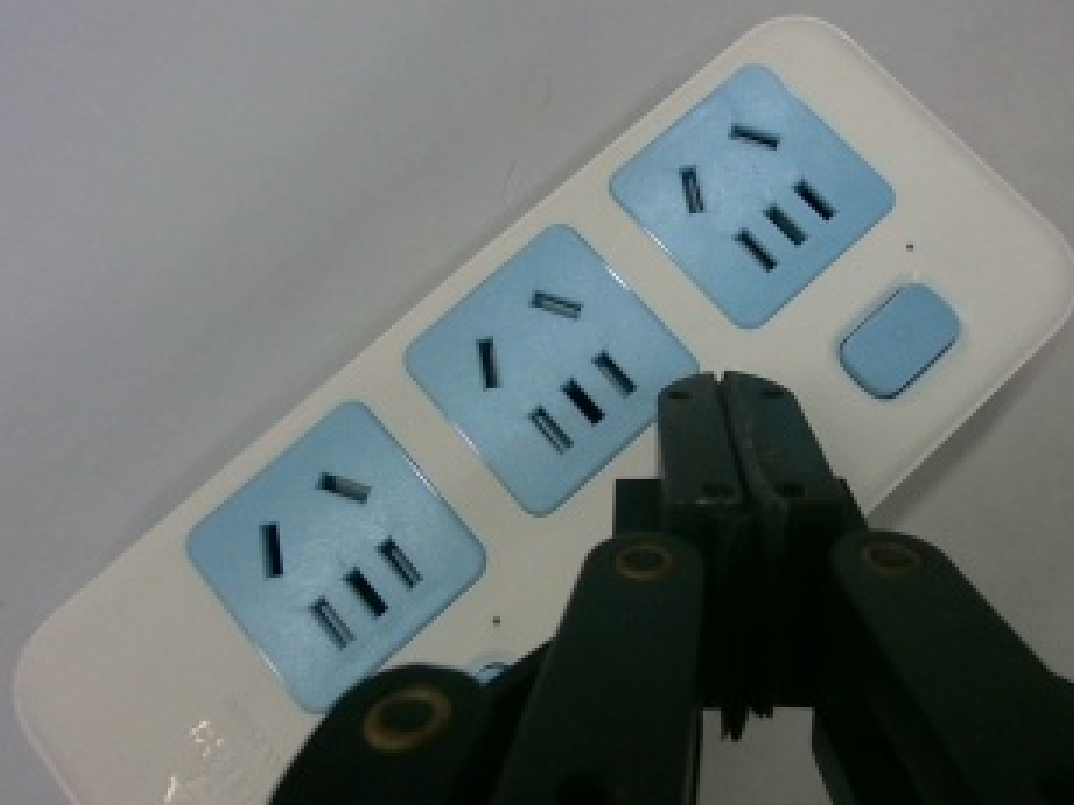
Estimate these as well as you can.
[request] So how far away from us is the blue switch at (907, 330) in this picture? Answer in a sentence.
[reply] It's roughly 11.7 cm from the lens.
[request] Can u tell how long the blue switch at (907, 330) is
Tell me briefly.
[reply] close to 1.9 cm
[request] The blue switch at (907, 330) width? Tell me briefly.
[reply] 1.1 cm
